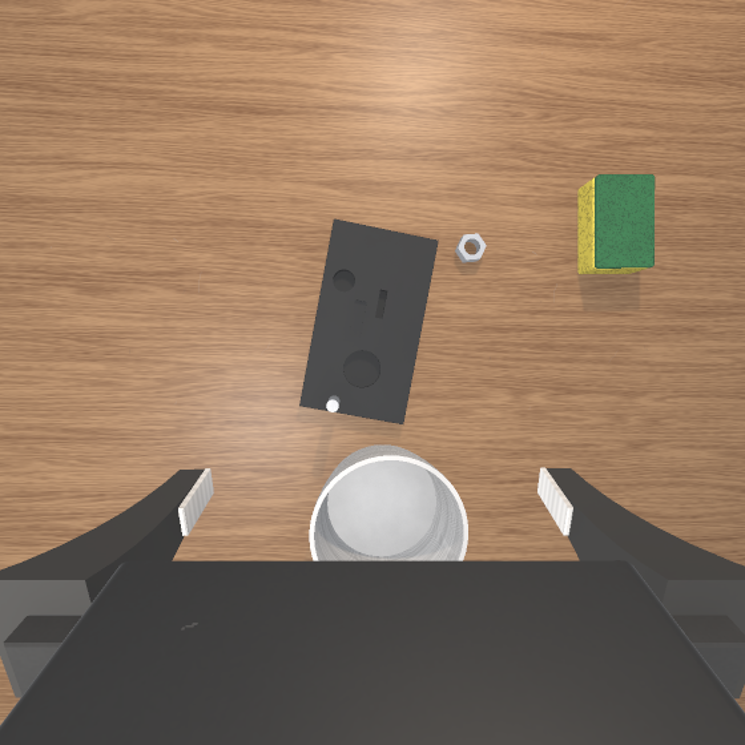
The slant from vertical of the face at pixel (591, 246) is 2 deg.
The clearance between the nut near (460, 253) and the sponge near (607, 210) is 10.2 cm.
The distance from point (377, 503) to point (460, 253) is 27.5 cm.
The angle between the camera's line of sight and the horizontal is 86 deg.
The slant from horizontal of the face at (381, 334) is 0 deg.
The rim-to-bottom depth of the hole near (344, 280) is 0.9 cm.
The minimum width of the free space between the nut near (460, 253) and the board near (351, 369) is 2.1 cm.
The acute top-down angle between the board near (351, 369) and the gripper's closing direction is 79 deg.
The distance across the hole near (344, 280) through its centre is 2.2 cm.
